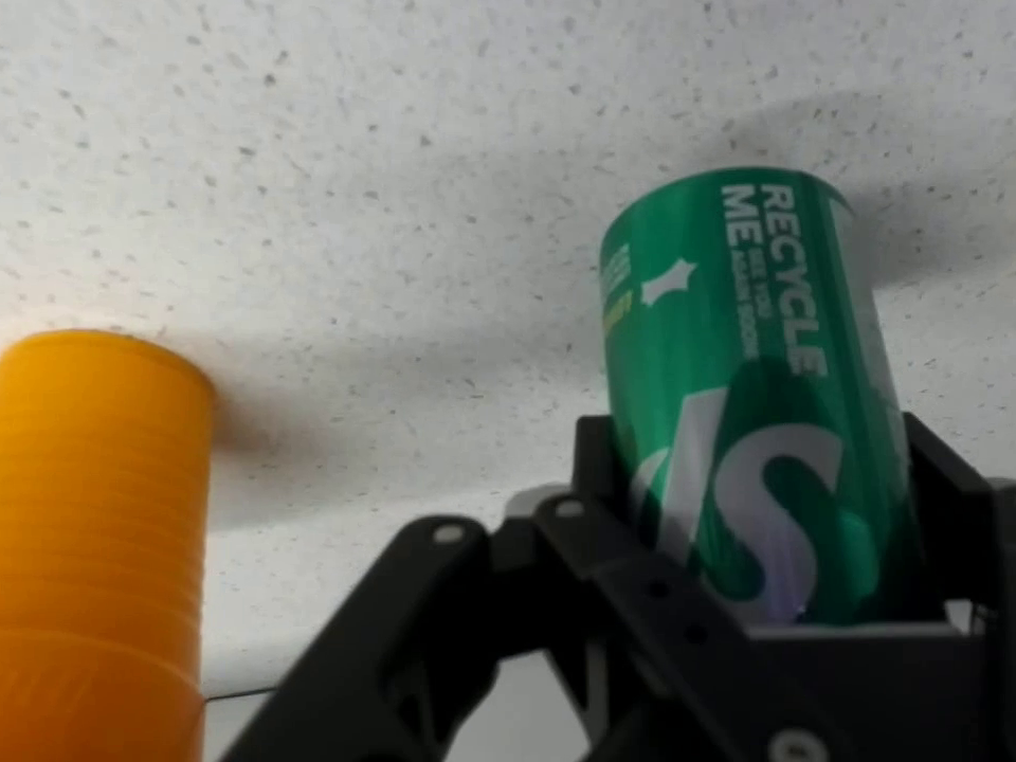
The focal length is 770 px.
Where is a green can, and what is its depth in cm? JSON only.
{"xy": [741, 328], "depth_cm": 13.7}
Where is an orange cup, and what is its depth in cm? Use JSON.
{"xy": [59, 508], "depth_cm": 17.7}
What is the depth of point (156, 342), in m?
0.218
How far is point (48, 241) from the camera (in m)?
0.185
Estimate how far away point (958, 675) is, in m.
0.088
